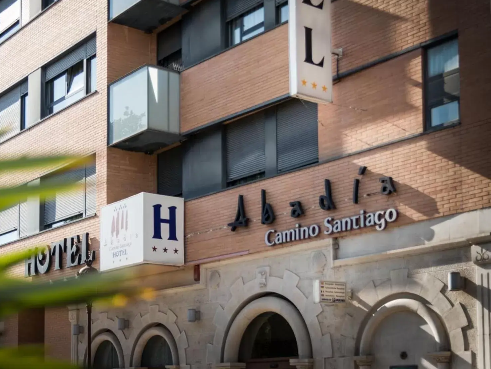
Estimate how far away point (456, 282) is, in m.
12.38
